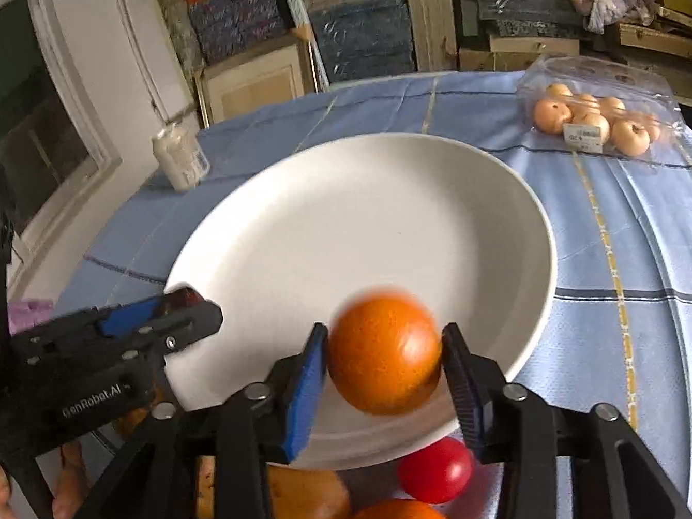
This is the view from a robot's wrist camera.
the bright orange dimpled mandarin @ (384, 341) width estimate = 3.8 cm.
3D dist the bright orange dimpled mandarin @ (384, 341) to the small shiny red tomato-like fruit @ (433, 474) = 6.2 cm.
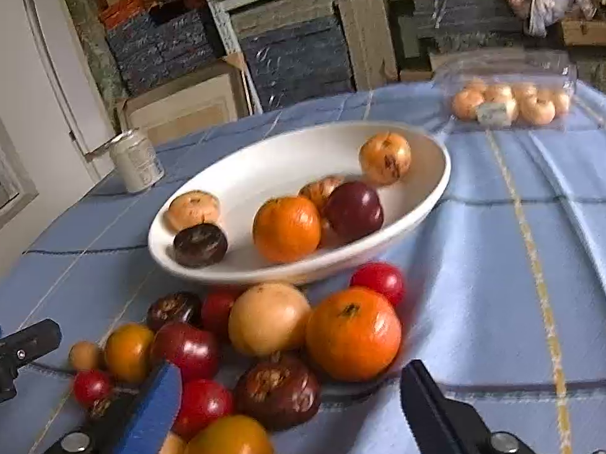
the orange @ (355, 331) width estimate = 4.4 cm.
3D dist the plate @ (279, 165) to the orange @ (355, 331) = 27.7 cm.
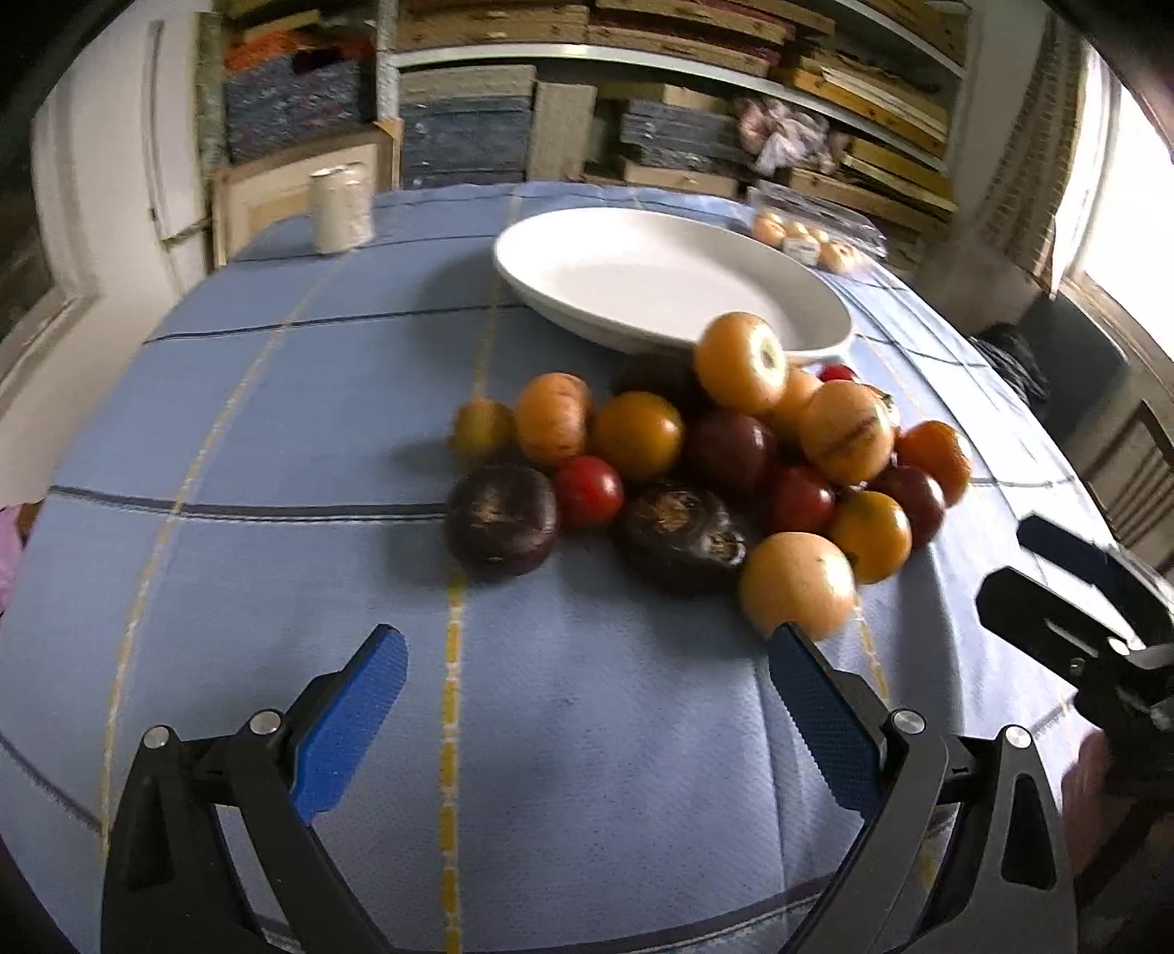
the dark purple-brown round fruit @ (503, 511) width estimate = 3.9 cm.
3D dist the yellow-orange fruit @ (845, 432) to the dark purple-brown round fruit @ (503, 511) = 13.1 cm.
